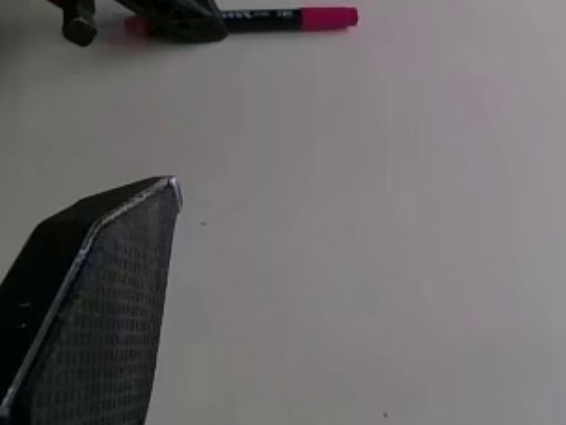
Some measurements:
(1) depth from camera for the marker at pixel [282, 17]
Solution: Around 0.403 m.
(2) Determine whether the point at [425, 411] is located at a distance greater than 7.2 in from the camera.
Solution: Yes.
